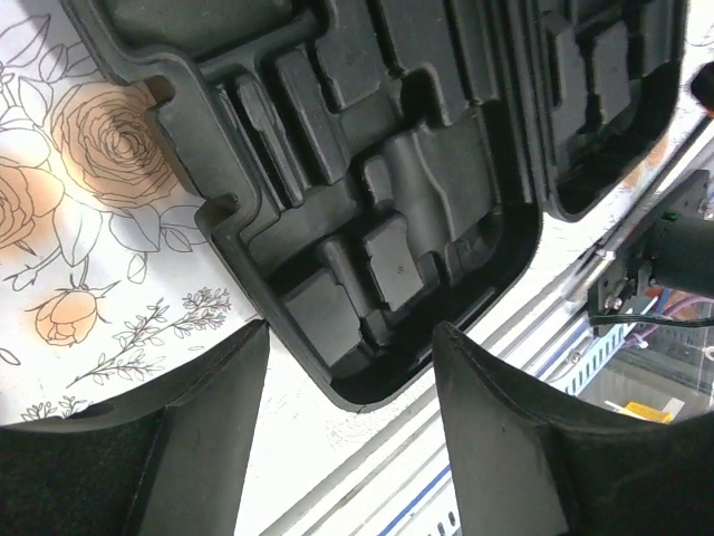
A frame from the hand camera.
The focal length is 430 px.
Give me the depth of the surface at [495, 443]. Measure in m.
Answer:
0.084 meters or so.
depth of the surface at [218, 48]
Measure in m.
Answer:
Somewhere near 0.123 meters.
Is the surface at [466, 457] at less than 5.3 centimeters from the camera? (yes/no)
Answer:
No.
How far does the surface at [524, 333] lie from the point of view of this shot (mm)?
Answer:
Approximately 303 millimeters.
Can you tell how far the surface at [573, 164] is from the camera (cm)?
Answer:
Its depth is about 26.0 centimeters.
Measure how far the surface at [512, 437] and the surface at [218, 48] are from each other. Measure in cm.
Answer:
12.4 centimeters
